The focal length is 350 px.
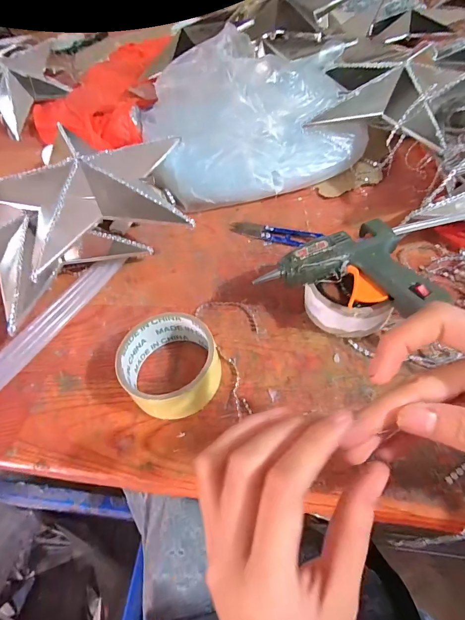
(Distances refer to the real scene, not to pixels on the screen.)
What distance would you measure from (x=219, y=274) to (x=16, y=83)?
64.3cm

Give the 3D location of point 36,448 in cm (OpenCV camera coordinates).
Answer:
(-17.2, 12.2, 30.5)

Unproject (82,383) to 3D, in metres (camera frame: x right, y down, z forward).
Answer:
(-0.147, 0.072, 0.337)

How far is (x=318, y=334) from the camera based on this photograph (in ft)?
1.113

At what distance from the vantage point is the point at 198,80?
0.496 meters

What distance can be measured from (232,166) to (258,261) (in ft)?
0.444

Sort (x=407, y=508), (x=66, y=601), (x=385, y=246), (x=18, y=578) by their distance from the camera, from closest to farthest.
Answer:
(x=407, y=508)
(x=385, y=246)
(x=18, y=578)
(x=66, y=601)

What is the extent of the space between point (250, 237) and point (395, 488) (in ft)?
0.990

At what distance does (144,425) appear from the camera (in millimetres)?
308

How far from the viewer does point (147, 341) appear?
0.337 m

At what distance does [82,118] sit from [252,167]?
38.4 cm

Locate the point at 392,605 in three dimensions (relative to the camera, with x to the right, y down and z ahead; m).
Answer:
(0.156, 0.288, 0.338)

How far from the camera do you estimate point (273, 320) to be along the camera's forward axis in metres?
0.356

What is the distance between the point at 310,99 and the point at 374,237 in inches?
9.69

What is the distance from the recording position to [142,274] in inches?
16.54

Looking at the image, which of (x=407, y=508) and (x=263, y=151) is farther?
(x=263, y=151)

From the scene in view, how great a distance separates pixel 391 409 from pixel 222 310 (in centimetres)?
23.6

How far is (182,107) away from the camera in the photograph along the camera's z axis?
20.39 inches

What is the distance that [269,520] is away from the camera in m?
0.129

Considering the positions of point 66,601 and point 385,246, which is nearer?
point 385,246

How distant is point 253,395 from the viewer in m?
0.307

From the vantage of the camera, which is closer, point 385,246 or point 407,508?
point 407,508

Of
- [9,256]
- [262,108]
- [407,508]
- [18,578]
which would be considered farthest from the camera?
[18,578]
